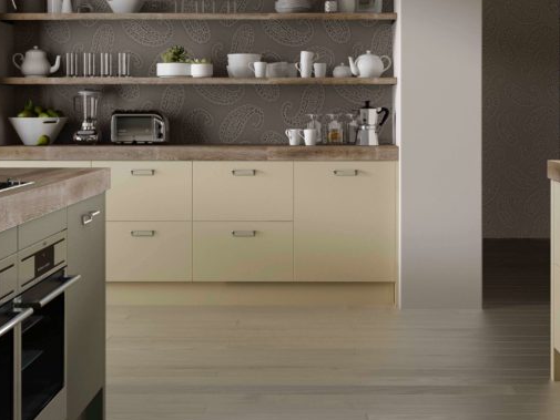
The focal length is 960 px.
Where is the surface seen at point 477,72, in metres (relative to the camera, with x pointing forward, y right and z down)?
(5.38, 1.12, -0.78)

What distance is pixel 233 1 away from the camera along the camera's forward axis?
611 cm

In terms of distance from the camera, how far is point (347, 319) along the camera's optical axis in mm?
5182

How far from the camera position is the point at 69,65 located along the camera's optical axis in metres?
6.14

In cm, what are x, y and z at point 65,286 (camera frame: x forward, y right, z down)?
(281, -61, 22)

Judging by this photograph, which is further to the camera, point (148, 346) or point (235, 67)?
point (235, 67)

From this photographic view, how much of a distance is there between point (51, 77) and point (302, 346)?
8.50 feet

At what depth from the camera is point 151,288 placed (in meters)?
5.65

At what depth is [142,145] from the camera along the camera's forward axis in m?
5.79

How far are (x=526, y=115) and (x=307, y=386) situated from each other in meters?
4.76

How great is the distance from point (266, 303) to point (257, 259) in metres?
0.26

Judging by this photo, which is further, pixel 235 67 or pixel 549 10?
pixel 549 10

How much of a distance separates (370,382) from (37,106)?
10.5 feet

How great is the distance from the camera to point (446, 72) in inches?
213

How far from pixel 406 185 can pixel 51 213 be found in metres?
2.99

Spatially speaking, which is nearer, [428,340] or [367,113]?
[428,340]

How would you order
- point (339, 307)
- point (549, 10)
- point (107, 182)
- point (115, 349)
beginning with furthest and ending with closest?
point (549, 10), point (339, 307), point (115, 349), point (107, 182)

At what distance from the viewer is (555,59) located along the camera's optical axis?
793cm

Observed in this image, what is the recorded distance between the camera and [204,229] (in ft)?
18.3

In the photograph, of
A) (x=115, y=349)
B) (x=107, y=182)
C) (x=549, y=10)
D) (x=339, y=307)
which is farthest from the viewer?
(x=549, y=10)

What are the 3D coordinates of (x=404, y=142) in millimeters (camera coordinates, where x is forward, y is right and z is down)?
(5426, 704, -383)

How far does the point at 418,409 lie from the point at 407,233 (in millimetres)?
1976

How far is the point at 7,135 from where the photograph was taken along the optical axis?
607 centimetres
